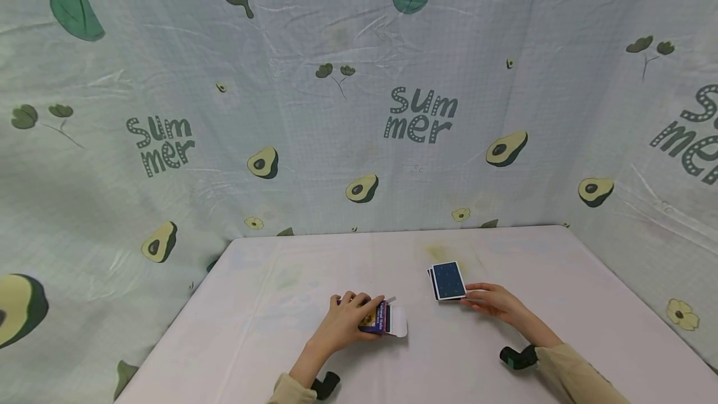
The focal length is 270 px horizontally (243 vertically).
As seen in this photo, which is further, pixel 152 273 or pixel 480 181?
pixel 480 181

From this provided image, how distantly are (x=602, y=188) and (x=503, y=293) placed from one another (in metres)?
0.382

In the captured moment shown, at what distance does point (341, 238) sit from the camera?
810 mm

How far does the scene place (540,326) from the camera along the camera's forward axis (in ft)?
1.424

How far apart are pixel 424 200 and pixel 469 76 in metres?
0.341

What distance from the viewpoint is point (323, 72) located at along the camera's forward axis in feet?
1.854

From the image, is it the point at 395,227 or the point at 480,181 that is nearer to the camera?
the point at 480,181

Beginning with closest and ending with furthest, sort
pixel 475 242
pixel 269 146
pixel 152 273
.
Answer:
pixel 152 273, pixel 269 146, pixel 475 242

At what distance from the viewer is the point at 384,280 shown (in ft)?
2.140

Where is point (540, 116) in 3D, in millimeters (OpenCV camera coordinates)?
(396, -211, 595)

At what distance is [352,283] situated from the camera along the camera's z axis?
2.135 ft

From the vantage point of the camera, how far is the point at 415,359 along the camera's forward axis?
0.480 meters

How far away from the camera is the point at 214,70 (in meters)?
0.562

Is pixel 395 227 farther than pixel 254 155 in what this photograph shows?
Yes

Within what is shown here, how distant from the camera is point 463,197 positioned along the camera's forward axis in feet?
2.403

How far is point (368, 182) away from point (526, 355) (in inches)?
19.74

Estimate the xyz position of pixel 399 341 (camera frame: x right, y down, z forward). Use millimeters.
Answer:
(72, 295, 512)

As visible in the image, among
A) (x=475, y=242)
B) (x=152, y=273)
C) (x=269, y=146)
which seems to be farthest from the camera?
(x=475, y=242)

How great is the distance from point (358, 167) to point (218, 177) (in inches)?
14.47

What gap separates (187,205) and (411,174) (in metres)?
0.552

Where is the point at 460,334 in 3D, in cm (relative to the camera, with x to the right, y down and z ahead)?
(18.6, 27.7, 50.8)

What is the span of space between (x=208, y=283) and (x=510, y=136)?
0.839m

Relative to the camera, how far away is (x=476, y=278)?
62.4 cm
